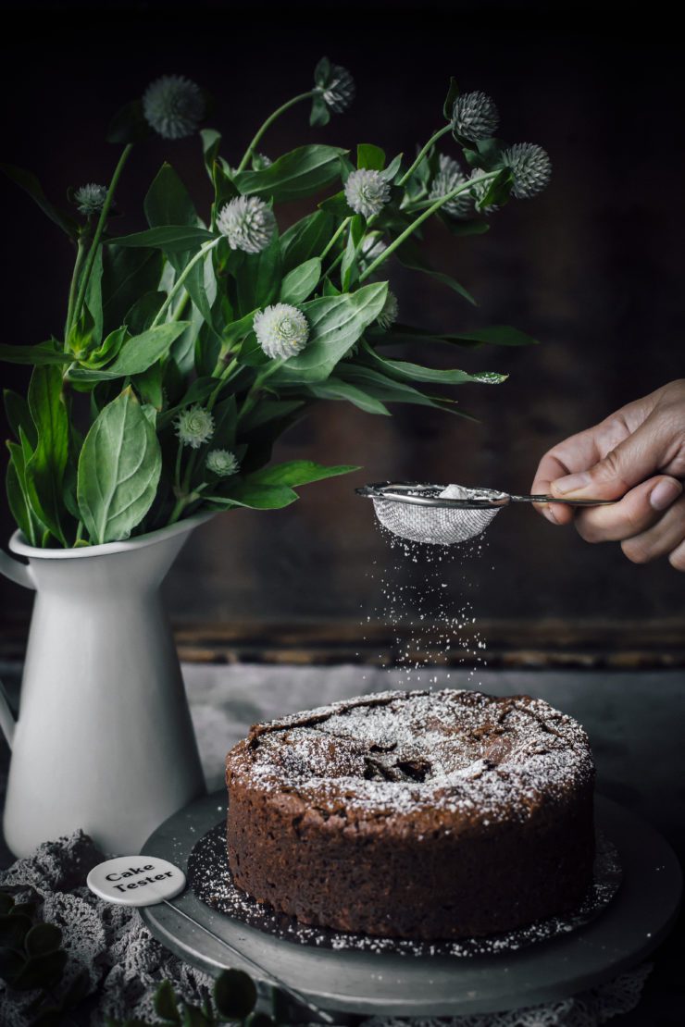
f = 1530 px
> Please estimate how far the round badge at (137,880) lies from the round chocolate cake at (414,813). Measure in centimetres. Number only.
14.3
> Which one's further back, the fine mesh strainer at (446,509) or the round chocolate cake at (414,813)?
fine mesh strainer
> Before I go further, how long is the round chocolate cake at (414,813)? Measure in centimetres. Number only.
17.4
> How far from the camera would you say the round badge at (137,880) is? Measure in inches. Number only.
29.6
